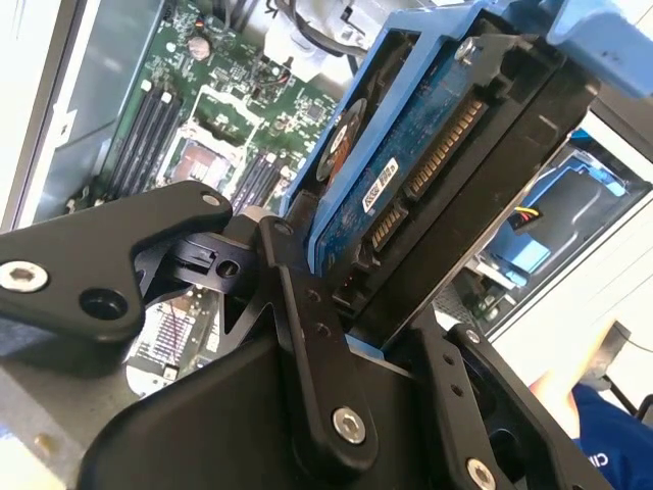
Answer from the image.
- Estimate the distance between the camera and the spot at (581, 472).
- about 3.4 inches
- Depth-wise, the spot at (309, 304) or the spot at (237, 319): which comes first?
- the spot at (309, 304)
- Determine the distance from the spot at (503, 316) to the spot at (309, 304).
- about 13.7 inches
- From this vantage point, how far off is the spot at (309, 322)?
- about 3.3 inches
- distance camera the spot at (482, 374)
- about 4.3 inches
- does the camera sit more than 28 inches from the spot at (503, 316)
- nope
